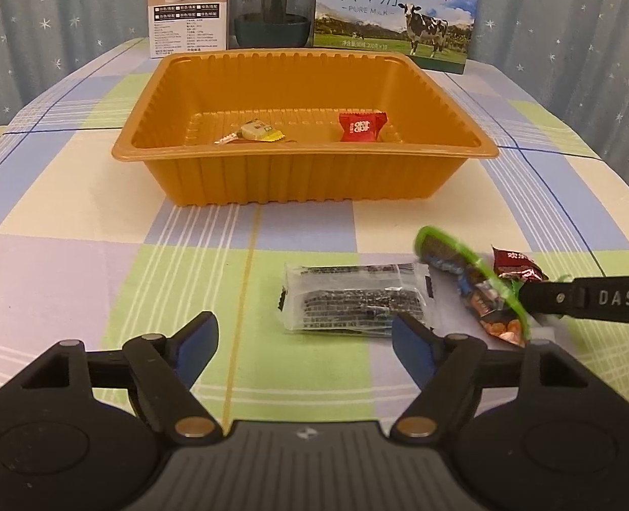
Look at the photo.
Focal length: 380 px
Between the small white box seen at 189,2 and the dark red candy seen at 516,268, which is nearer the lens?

dark red candy

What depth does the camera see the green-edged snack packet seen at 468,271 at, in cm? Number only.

21.1

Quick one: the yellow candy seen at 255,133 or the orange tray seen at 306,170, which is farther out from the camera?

yellow candy

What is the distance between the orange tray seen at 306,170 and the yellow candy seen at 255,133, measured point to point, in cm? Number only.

10.9

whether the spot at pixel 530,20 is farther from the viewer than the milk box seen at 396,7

Yep.

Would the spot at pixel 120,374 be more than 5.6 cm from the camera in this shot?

Yep.

